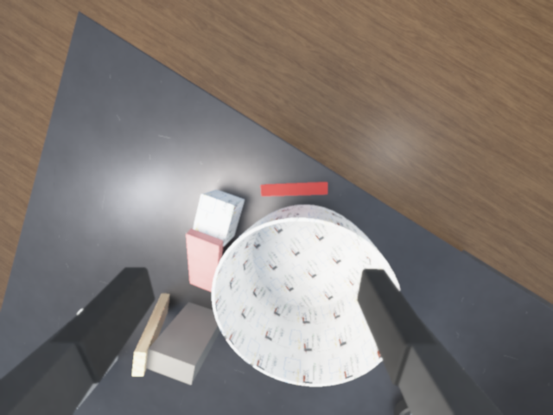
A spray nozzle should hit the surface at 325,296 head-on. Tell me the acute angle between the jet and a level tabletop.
approximately 90 deg
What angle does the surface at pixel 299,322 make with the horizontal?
approximately 81 deg
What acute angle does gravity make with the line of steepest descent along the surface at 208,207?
approximately 90 deg
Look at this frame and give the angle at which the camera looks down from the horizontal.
approximately 74 deg
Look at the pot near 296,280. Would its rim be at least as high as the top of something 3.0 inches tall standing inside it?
yep
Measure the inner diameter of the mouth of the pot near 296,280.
approximately 9.0 inches
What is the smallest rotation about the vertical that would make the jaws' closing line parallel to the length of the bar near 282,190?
approximately 4 deg
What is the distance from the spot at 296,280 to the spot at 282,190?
approximately 6.9 inches
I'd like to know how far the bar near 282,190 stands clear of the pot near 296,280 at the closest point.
approximately 0.7 inches
